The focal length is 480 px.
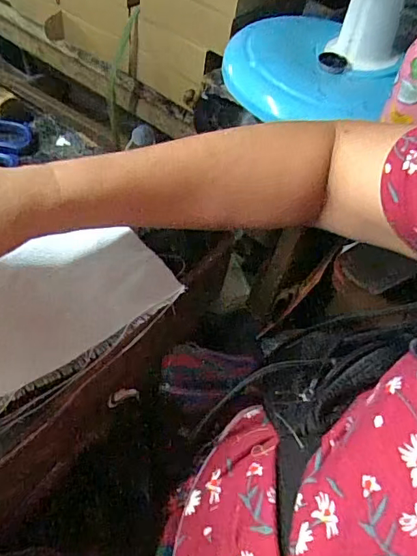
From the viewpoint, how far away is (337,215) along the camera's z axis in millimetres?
346

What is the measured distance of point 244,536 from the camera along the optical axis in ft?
0.985

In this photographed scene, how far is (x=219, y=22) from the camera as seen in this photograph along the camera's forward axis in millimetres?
801

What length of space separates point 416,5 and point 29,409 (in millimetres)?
775

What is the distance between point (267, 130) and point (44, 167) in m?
0.152

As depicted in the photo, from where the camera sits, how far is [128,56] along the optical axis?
93.9cm

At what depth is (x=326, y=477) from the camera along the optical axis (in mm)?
280

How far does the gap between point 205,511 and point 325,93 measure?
1.764 feet

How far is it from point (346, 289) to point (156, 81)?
575mm

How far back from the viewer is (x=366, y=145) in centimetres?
32.0

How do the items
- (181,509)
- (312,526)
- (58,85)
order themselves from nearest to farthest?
1. (312,526)
2. (181,509)
3. (58,85)

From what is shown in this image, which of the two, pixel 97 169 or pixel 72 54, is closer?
pixel 97 169

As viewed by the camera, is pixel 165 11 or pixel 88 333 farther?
pixel 165 11

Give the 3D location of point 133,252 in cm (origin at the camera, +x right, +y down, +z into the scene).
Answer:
(-5.5, -1.9, 35.4)

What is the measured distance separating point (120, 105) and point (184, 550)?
0.954 metres

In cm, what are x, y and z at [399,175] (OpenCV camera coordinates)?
(11.4, -6.2, 28.7)

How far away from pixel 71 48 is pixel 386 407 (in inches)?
43.52

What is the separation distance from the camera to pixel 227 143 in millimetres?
317

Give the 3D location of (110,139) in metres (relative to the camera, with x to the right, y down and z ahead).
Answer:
(-0.247, -0.349, 1.181)

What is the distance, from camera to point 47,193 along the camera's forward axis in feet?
0.881

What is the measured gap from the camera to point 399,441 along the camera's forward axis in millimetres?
247

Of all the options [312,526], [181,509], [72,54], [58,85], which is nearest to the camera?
[312,526]

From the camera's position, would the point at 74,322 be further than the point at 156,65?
No
